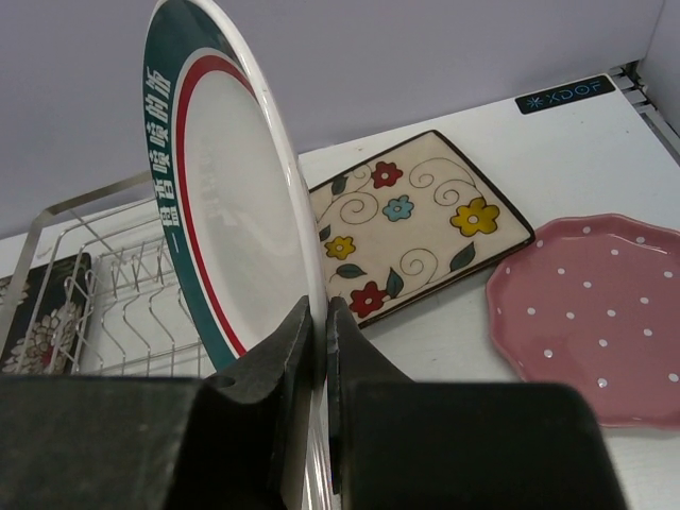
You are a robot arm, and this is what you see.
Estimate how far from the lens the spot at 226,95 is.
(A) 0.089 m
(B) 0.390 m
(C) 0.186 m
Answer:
(C)
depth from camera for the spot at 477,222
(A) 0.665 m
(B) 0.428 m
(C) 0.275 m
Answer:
(B)
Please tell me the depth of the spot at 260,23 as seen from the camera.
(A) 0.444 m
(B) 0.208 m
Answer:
(A)
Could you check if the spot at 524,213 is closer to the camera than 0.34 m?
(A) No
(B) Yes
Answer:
(A)
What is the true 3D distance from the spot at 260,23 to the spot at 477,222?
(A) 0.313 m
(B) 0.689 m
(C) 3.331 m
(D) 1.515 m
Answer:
(A)
